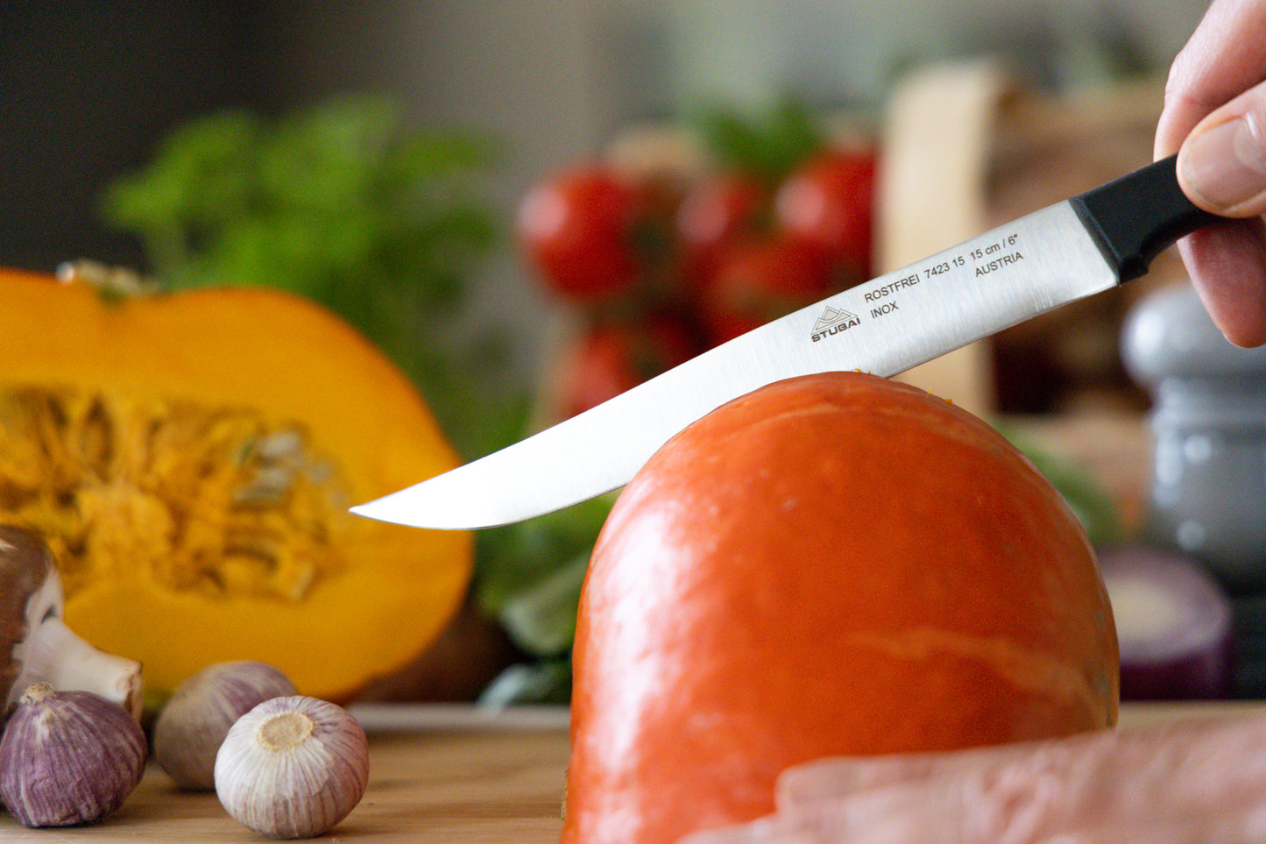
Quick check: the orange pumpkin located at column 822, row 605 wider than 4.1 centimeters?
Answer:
Yes
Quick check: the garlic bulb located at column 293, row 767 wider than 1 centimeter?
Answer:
Yes
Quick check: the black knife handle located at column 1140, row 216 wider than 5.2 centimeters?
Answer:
No
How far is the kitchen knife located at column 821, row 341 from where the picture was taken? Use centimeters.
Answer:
About 37.2 centimeters
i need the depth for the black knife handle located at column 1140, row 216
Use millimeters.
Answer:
About 376 millimeters
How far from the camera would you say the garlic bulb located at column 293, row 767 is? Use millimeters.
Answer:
About 340 millimeters
